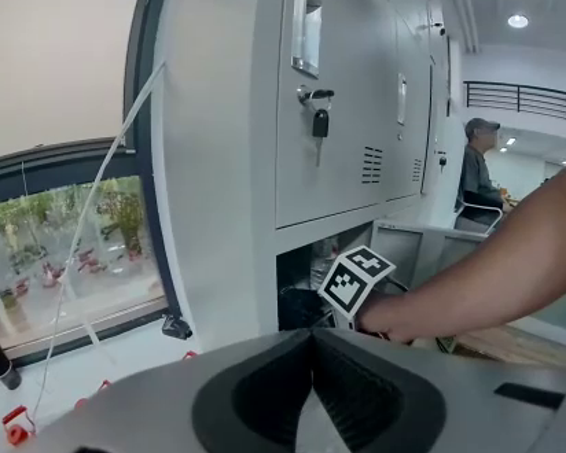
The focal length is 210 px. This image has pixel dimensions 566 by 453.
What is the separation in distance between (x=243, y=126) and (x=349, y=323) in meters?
0.276

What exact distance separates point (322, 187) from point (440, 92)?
0.759 meters

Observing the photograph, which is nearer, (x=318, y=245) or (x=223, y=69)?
(x=223, y=69)

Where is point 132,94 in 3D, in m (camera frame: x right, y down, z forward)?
(-0.541, -0.467, 0.587)

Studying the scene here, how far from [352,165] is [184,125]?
0.280 m

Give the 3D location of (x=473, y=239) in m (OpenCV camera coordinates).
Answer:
(0.372, 0.024, 0.310)

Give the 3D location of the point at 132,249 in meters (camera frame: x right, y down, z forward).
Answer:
(-0.856, 0.123, 1.053)

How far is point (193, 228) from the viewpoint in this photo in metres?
0.352

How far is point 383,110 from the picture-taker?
1.060 feet

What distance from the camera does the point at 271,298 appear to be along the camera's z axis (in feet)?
0.811

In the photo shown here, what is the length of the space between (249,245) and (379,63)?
369mm

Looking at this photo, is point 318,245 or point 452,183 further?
point 452,183

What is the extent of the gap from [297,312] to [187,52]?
0.523 meters

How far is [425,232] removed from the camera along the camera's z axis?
0.354 meters

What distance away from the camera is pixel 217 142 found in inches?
9.00

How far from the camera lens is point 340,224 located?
306mm

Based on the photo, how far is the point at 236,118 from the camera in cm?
18.9

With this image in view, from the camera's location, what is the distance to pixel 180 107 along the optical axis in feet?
1.068

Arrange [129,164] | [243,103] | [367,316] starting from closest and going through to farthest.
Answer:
[243,103] < [367,316] < [129,164]

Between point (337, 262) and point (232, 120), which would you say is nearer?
point (232, 120)

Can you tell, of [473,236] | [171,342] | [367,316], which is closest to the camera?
[367,316]

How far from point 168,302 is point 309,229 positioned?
0.876m

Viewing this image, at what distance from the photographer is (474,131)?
1.066 m
